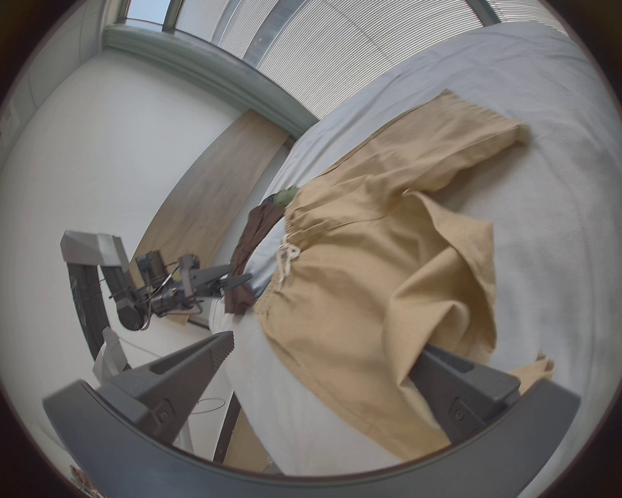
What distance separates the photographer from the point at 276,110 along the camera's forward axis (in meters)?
1.00

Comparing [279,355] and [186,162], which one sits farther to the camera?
[186,162]

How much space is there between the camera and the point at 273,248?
41.1 centimetres

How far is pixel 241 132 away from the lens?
0.99 meters

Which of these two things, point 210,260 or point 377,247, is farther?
point 210,260

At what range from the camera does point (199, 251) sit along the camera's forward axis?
78.6 centimetres

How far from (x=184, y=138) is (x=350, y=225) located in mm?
1249

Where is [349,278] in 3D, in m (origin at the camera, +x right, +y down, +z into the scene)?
(0.047, 0.035, 0.200)

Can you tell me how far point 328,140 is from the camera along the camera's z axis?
55.1 centimetres

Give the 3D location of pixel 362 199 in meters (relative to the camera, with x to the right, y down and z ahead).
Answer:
(0.081, -0.079, 0.252)

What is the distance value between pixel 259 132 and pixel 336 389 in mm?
1429

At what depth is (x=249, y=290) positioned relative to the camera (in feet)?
1.30

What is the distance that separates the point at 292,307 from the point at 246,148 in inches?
45.47

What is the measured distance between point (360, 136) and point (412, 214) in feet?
1.10

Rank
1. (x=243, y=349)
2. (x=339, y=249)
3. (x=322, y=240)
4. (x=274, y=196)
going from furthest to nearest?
1. (x=274, y=196)
2. (x=243, y=349)
3. (x=322, y=240)
4. (x=339, y=249)

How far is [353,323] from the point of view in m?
0.17

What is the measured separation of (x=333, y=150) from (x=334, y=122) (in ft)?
1.12

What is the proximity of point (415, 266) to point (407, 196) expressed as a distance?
7.5 cm

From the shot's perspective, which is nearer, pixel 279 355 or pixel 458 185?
pixel 458 185

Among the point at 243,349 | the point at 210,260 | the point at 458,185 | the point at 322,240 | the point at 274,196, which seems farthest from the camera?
the point at 210,260

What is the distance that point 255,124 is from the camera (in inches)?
41.30

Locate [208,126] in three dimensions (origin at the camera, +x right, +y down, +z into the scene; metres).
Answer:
(-0.718, -0.868, 0.902)

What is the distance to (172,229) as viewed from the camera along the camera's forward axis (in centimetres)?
72.5
